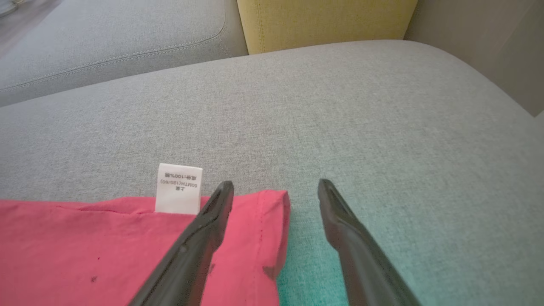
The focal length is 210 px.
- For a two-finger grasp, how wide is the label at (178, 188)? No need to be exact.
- 1 inch.
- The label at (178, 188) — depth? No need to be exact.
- 5 inches.
